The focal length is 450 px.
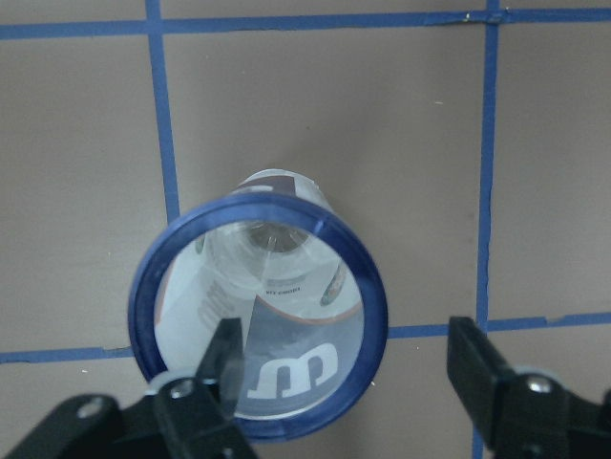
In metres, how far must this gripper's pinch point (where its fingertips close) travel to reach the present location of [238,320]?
0.039

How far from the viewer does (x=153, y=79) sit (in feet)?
1.043

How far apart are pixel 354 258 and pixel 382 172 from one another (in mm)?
221

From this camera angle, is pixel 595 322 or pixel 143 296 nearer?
pixel 143 296

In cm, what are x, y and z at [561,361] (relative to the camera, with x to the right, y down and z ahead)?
(21.0, 11.3, 37.6)

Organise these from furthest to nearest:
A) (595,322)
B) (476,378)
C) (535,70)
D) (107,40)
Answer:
(595,322) → (535,70) → (107,40) → (476,378)

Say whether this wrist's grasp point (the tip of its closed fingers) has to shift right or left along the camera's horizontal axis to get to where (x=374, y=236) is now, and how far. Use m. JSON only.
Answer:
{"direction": "right", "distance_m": 0.036}

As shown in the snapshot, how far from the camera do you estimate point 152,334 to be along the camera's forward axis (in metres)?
0.143

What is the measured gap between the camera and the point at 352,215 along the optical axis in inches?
13.54

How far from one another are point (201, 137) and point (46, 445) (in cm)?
26.4

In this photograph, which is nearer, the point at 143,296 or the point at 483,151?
the point at 143,296

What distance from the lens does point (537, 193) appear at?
1.149 feet

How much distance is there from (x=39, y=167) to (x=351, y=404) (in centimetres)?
29.6

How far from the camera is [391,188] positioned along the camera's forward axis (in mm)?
342

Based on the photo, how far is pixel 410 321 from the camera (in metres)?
0.361

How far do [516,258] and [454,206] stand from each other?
0.068 m

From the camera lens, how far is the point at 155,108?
1.053ft

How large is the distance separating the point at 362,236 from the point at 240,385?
0.221 m

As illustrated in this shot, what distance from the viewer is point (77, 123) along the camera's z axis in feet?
1.049

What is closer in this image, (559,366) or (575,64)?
(575,64)

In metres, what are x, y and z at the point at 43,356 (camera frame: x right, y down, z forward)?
(-0.211, 0.100, 0.347)

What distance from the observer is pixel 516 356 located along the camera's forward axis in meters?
0.373

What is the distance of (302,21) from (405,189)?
0.471 ft

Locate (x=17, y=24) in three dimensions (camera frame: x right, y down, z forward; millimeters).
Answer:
(-204, -140, 306)

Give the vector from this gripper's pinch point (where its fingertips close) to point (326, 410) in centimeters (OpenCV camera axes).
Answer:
(-0.7, 1.9, -1.8)

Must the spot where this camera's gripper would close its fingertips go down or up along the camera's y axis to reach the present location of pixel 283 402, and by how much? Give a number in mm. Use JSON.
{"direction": "down", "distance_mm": 19}

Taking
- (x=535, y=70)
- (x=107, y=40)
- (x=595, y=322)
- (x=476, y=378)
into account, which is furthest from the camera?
(x=595, y=322)
